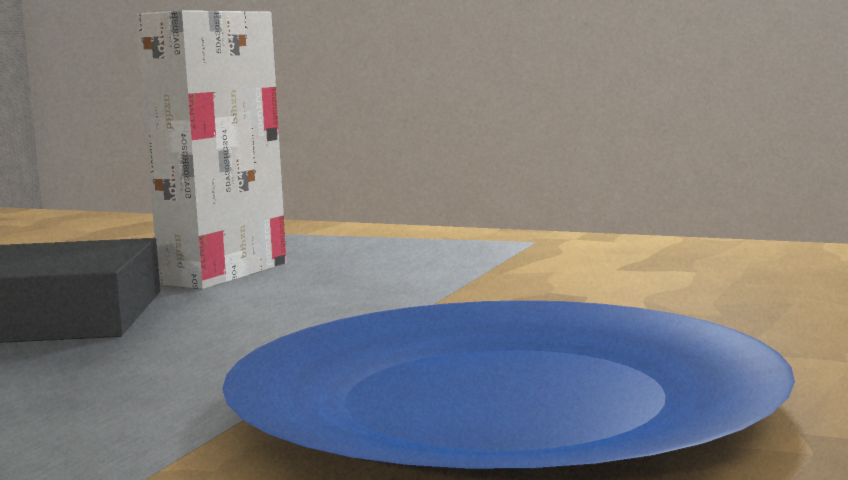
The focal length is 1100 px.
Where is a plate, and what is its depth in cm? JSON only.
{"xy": [508, 384], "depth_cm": 48.7}
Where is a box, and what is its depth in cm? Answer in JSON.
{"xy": [212, 144], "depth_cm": 72.8}
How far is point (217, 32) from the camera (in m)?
0.73
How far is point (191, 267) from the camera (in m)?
0.73
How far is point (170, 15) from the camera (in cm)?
70.2
